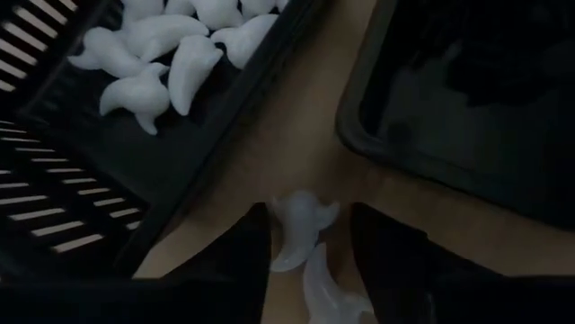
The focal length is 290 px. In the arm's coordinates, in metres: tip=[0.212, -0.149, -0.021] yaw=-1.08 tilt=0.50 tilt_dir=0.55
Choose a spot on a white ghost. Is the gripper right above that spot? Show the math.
White ghost: pixel (304, 216)
Going straight down, the gripper lands at: (316, 215)
Gap right in the picture ≈ -0.004 m
Gap up in the picture ≈ 0.000 m
Picture right, in the arm's axes = (cos(yaw), sin(yaw)) = (cos(-1.08), sin(-1.08)) = (0.471, -0.882)
Picture up, in the arm's axes = (-sin(yaw), cos(yaw)) = (0.882, 0.471)
Move = gap right × picture right + gap up × picture up = -0.004 × (0.471, -0.882) + 0.000 × (0.882, 0.471) = (-0.002, 0.004) m
Target = tip + move = (0.212, -0.149) + (-0.002, 0.004) = (0.210, -0.145) m
Distance to move = √((-0.002)² + 0.004²) = 0.004 m
Lined up (within 0.02 m)? 0.004 < 0.02, so yes
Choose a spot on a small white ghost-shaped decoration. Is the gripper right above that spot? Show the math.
Small white ghost-shaped decoration: pixel (138, 94)
Going straight down, the gripper lands at: (316, 215)
Gap right in the picture ≈ -0.061 m
Gap up in the picture ≈ 0.041 m
Picture right, in the arm's axes = (cos(yaw), sin(yaw)) = (cos(-1.08), sin(-1.08)) = (0.471, -0.882)
Picture up, in the arm's axes = (-sin(yaw), cos(yaw)) = (0.882, 0.471)
Move = gap right × picture right + gap up × picture up = -0.061 × (0.471, -0.882) + 0.041 × (0.882, 0.471) = (0.007, 0.073) m
Target = tip + move = (0.212, -0.149) + (0.007, 0.073) = (0.219, -0.076) m
Distance to move = √(0.007² + 0.073²) = 0.073 m
Lined up (within 0.02 m)? 0.073 ≥ 0.02, so no
